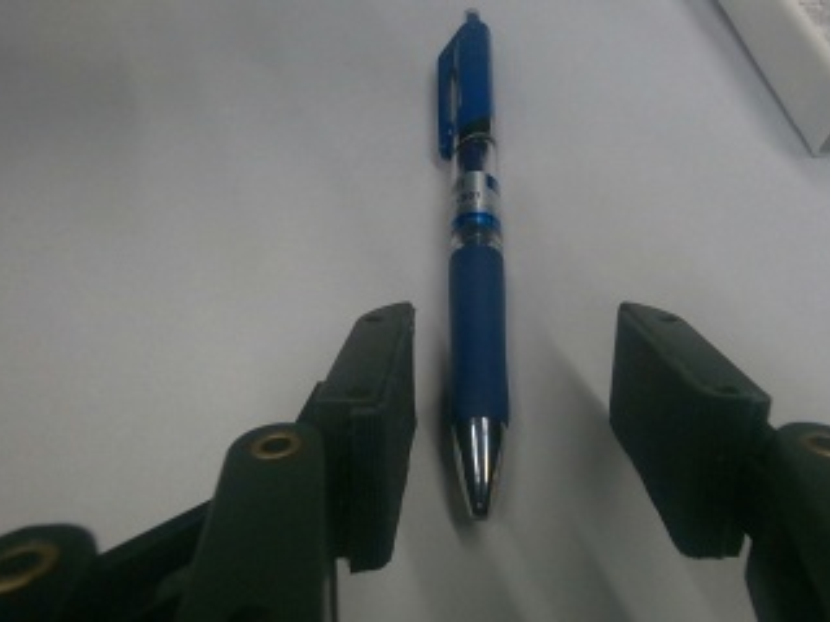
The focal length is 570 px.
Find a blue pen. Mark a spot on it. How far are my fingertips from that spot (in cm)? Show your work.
Where the fingertips would meet: pixel (499, 343), depth ≈ 11.2 cm
Blue pen: pixel (475, 283), depth ≈ 11.5 cm
Ahead = object depth − fingertip depth = 11.5 − 11.2 = 0.3 cm
Right of the fingertips ≈ -0.4 cm
Down from the fingertips ≈ -1.2 cm
Distance = √(ahead² + right² + down²) = √(0.3² + (-0.4)² + (-1.2)²) = 1.3 cm
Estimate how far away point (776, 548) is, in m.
0.061
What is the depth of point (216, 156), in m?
0.148
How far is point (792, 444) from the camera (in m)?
0.063
